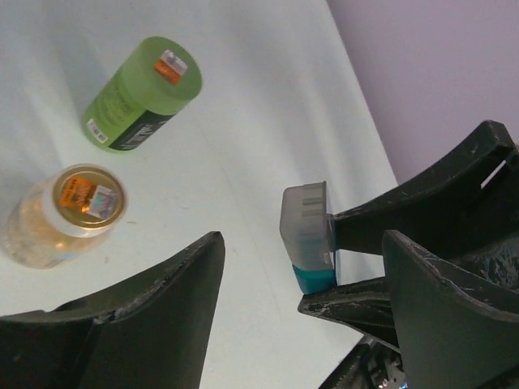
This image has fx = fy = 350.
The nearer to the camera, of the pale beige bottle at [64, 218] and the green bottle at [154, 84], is the pale beige bottle.
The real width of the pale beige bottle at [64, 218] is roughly 4.7 centimetres.
